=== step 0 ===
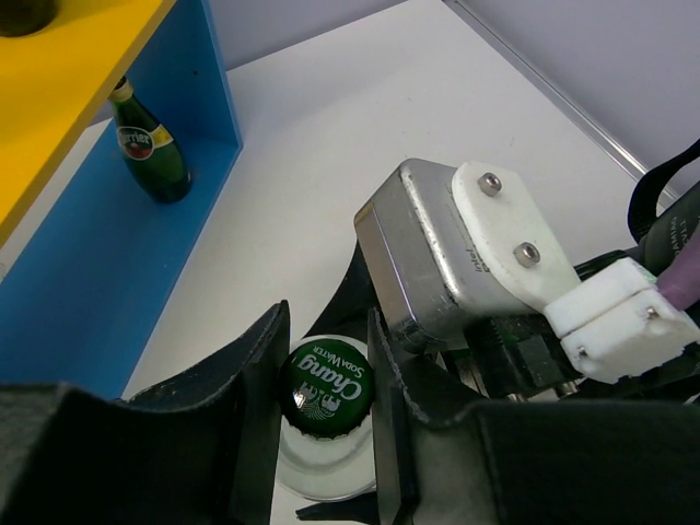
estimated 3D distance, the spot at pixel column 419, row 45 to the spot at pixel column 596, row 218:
16.9 in
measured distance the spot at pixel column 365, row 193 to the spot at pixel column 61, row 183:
17.1 in
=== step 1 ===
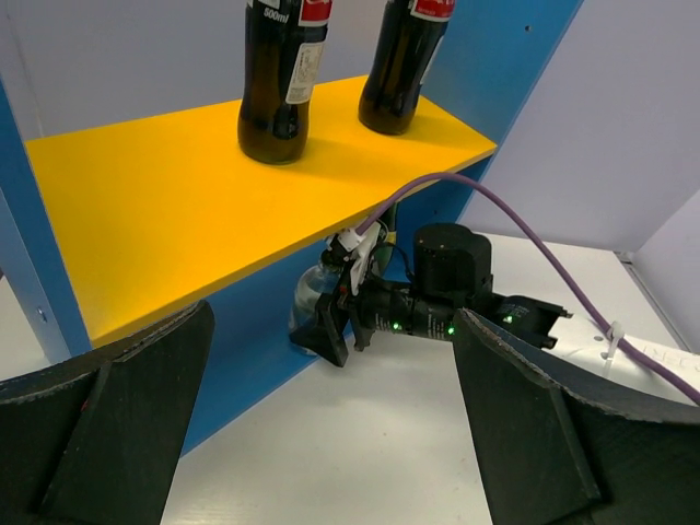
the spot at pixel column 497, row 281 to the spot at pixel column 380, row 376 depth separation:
7.7 in
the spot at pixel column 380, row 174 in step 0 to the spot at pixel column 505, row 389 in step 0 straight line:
21.4 in
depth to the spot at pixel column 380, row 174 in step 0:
25.4 in
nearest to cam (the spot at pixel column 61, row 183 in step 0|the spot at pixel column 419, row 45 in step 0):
the spot at pixel column 61, row 183 in step 0
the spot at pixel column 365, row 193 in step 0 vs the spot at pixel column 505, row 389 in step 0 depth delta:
19.6 in
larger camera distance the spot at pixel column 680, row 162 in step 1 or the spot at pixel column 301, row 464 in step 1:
the spot at pixel column 680, row 162 in step 1
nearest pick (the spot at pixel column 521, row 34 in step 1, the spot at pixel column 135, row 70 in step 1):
the spot at pixel column 521, row 34 in step 1
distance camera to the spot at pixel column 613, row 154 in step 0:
27.7 in
